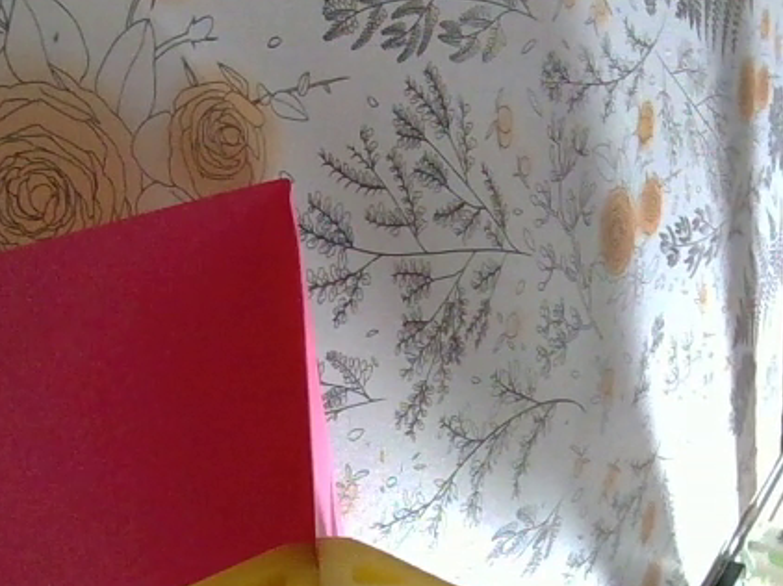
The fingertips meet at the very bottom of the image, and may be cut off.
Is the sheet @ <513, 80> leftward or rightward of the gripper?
right

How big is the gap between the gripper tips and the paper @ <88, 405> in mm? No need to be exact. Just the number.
50

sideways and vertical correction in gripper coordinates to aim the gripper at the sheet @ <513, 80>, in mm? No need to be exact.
66 right, 37 up

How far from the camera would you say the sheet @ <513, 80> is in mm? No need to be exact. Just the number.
238

